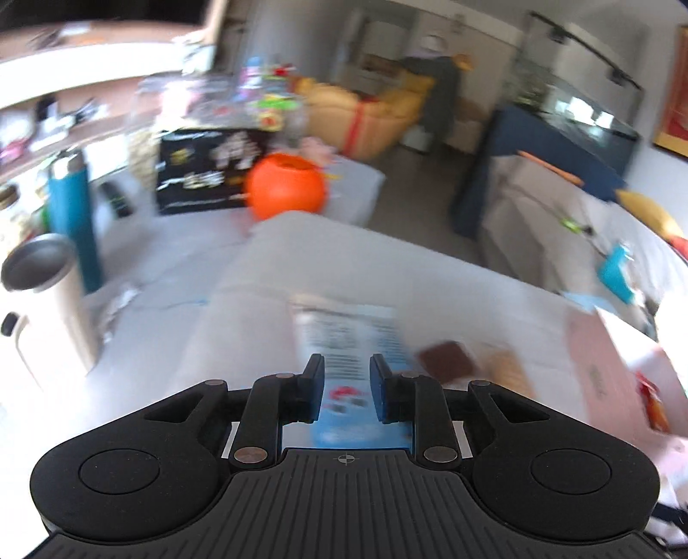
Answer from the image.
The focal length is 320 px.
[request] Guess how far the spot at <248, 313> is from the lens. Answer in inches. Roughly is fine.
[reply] 10 inches
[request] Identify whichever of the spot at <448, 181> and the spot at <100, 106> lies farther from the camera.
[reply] the spot at <448, 181>
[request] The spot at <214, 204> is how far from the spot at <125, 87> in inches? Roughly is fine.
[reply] 61 inches
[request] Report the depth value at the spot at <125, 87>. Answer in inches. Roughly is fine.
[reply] 49 inches
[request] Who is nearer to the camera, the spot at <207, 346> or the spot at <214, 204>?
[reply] the spot at <207, 346>
